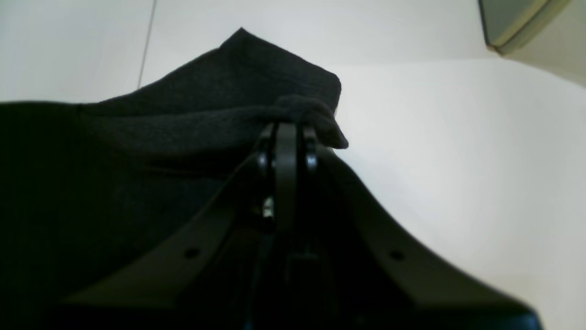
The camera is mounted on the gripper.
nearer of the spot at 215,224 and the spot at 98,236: the spot at 215,224
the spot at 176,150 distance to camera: 16.5 centimeters
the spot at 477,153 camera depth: 19.6 centimeters
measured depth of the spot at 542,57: 22.1 centimeters
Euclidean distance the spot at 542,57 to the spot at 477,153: 12.0 centimeters
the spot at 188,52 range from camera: 22.1 centimeters
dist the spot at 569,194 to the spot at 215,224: 26.3 centimeters
